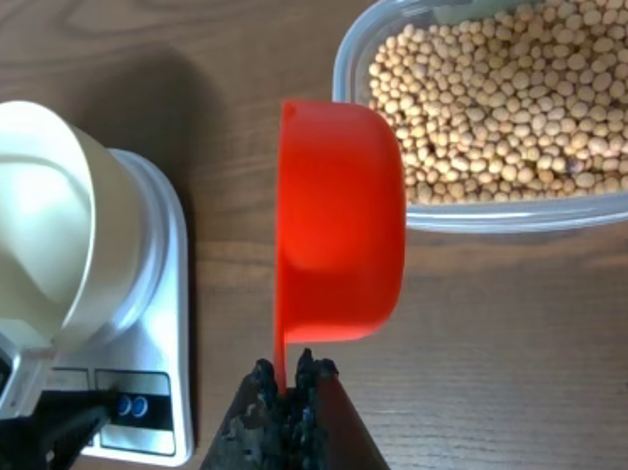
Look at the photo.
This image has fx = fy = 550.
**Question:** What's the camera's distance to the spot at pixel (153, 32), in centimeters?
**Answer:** 42.1 centimeters

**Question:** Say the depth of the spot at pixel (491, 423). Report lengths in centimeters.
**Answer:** 29.7 centimeters

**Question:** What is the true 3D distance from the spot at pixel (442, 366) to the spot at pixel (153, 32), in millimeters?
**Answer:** 325 millimeters

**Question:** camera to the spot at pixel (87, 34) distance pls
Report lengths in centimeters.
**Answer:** 45.1 centimeters

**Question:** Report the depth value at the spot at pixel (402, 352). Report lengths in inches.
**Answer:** 12.6 inches

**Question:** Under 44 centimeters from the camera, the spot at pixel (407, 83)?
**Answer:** yes

